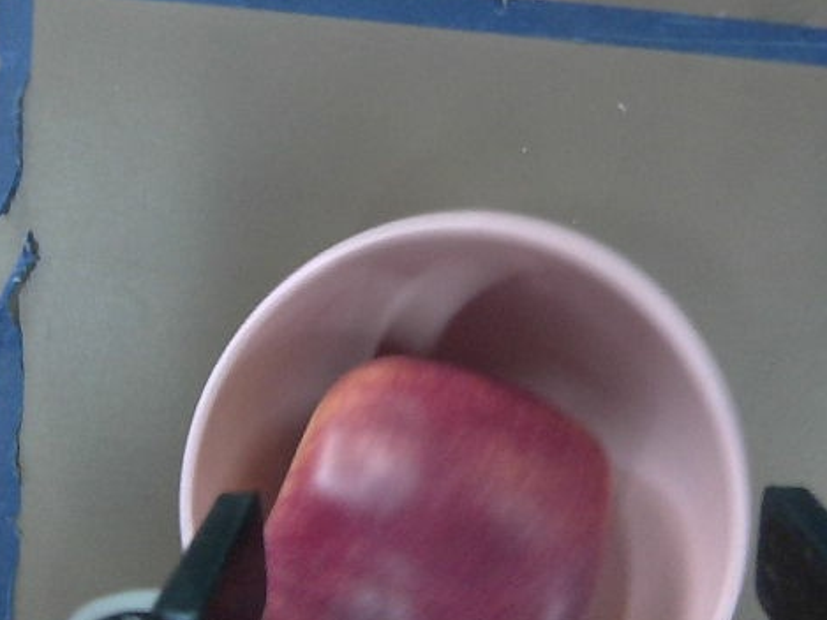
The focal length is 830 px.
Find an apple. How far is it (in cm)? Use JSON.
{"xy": [436, 525], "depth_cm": 16.8}
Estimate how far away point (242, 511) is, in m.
0.136
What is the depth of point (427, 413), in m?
0.173
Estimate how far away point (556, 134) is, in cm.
21.9
